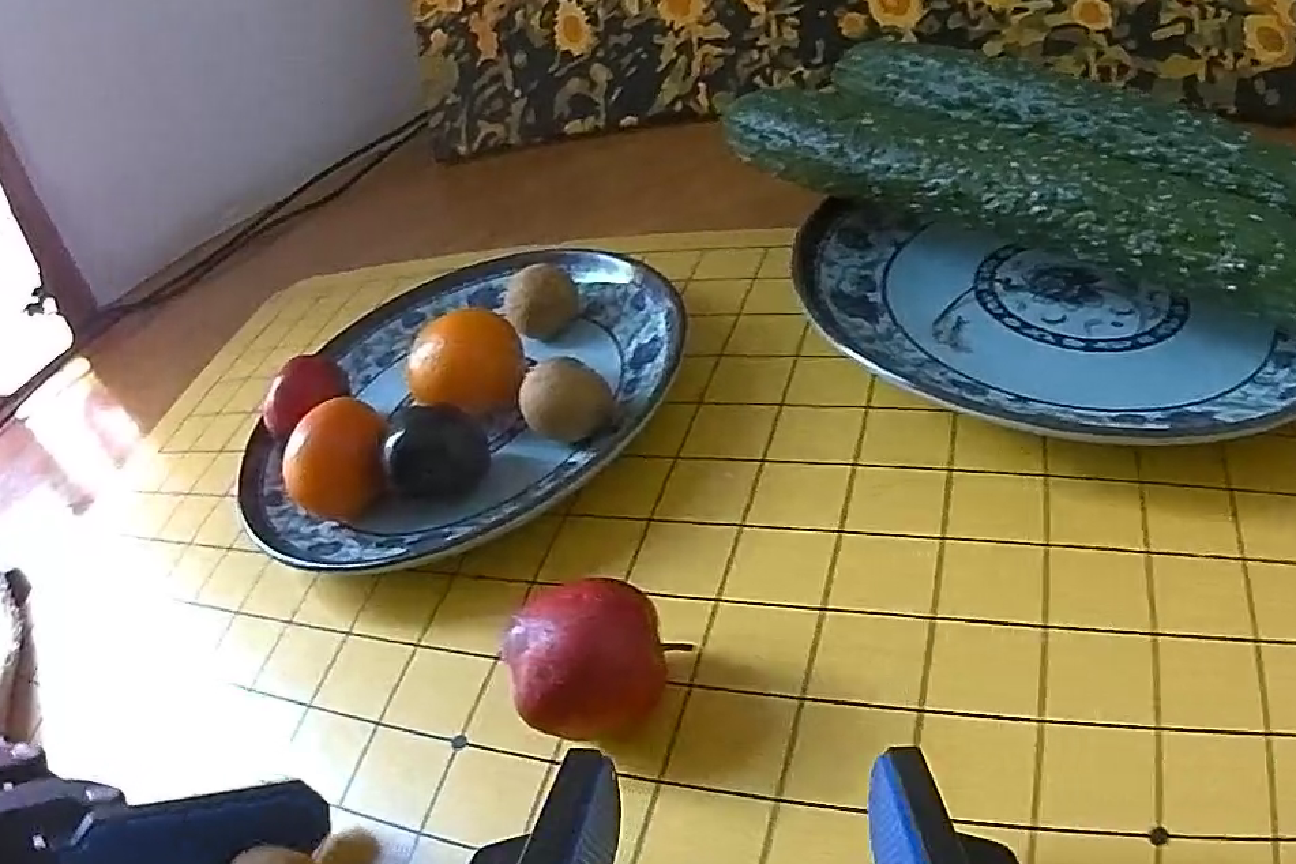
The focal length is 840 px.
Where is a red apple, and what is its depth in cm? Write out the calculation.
Position in the image: (583, 646)
Edge pixels: (510, 676), (663, 647)
Apparent span = √((663 - 510)² + (676 - 647)²) = 156 px
Real span ≈ 2.9 cm
Depth = focal length × real span / apparent span = 840 × 2.9 / 156 = 15.6 cm
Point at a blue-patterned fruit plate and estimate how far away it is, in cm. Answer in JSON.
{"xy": [628, 331], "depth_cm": 25.2}
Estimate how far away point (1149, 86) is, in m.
0.340
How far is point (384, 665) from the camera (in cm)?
18.9
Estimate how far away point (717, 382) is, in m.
0.237
